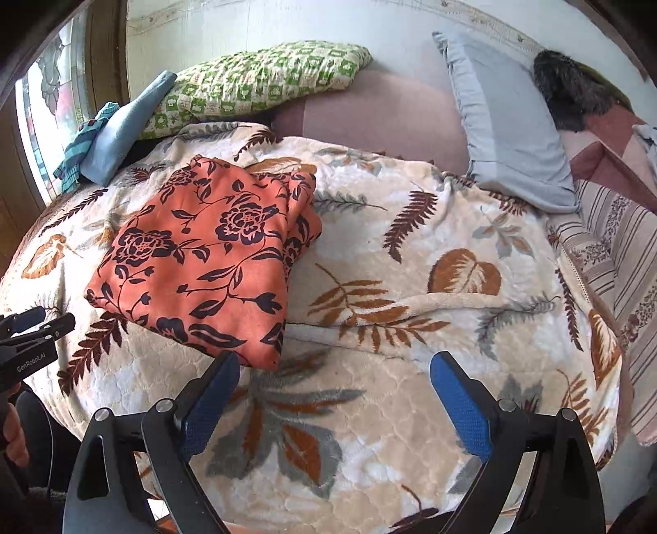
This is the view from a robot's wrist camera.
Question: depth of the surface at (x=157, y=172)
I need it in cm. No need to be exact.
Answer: 39

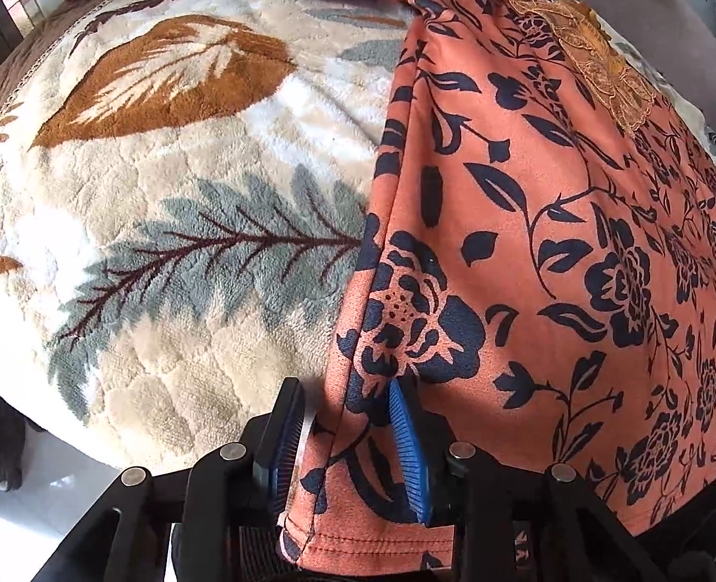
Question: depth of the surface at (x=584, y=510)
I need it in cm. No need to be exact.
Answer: 5

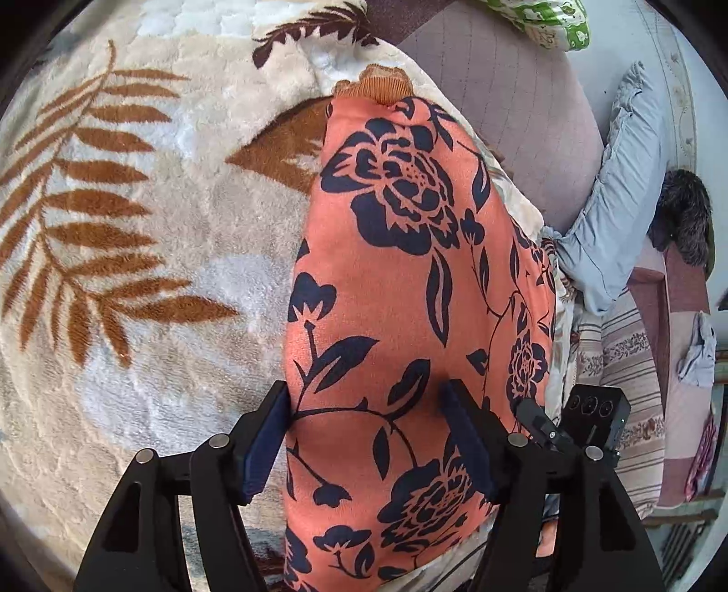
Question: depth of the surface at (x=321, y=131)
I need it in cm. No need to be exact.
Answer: 12

